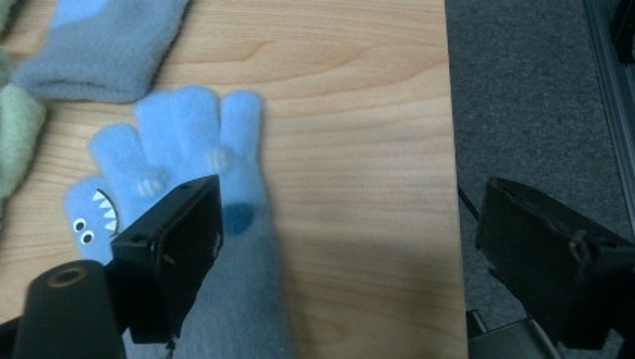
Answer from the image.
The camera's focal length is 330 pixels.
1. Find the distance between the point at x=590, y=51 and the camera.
About 91.5 cm
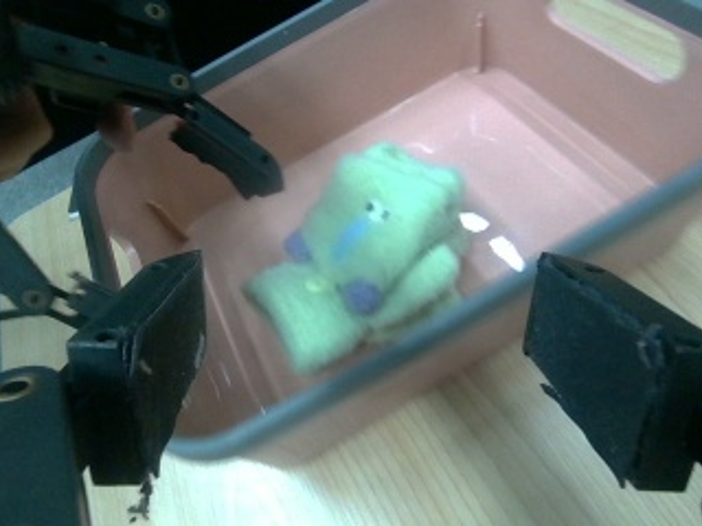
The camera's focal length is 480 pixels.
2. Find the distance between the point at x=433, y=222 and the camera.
About 21.2 cm
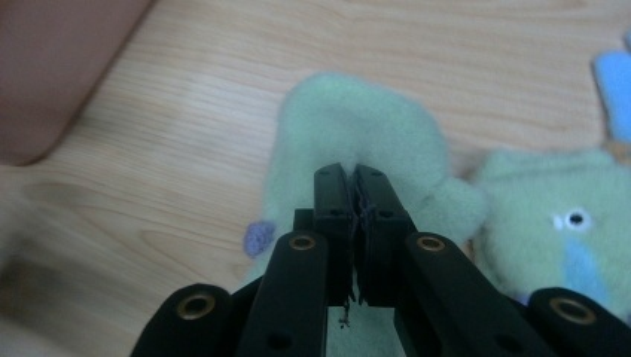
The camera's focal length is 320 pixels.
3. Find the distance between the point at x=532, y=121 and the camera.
About 18.0 cm
